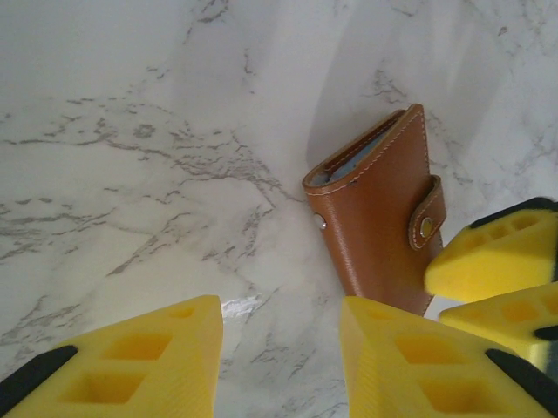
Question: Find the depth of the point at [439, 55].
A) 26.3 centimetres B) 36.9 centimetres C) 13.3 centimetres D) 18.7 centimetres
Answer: D

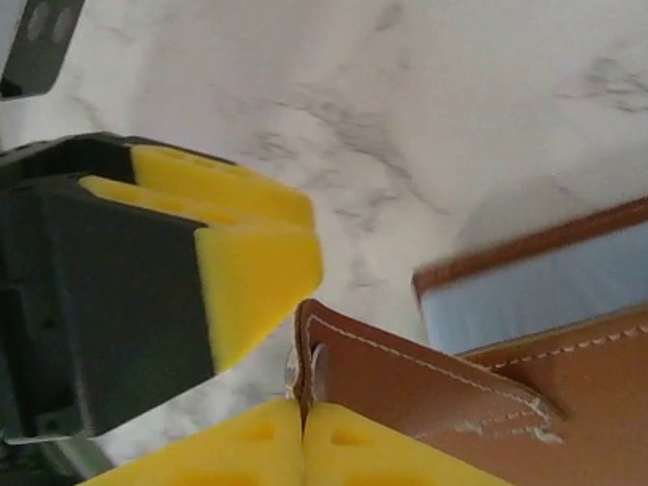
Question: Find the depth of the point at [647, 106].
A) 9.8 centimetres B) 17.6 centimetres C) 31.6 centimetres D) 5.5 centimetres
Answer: B

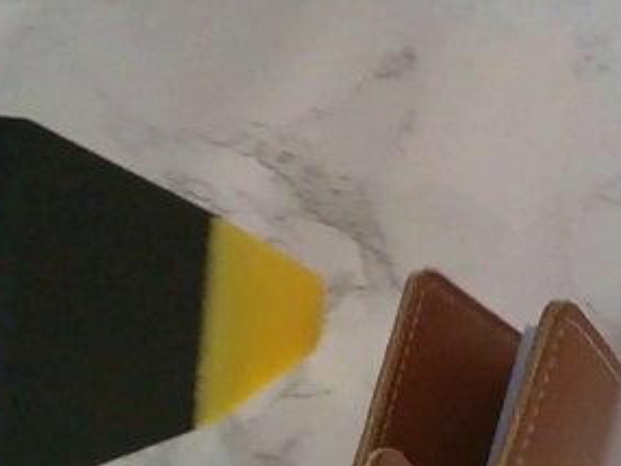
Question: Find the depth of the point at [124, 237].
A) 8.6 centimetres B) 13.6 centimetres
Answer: B

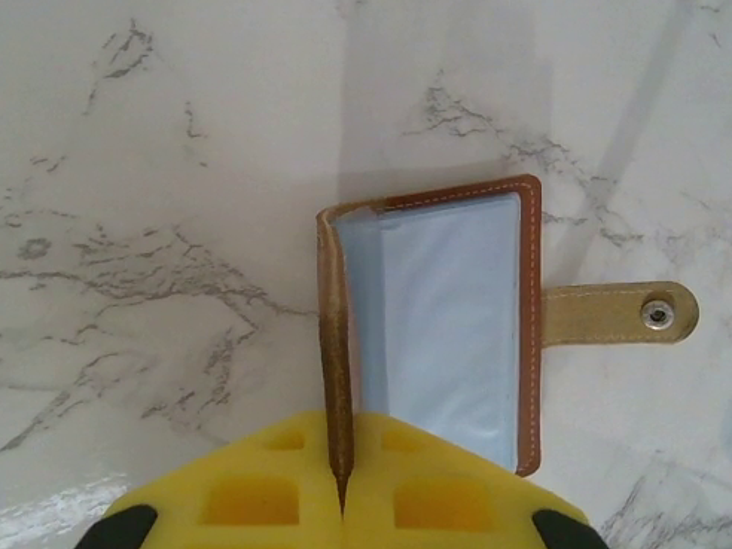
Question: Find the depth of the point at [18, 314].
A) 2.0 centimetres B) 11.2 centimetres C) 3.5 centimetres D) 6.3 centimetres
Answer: B

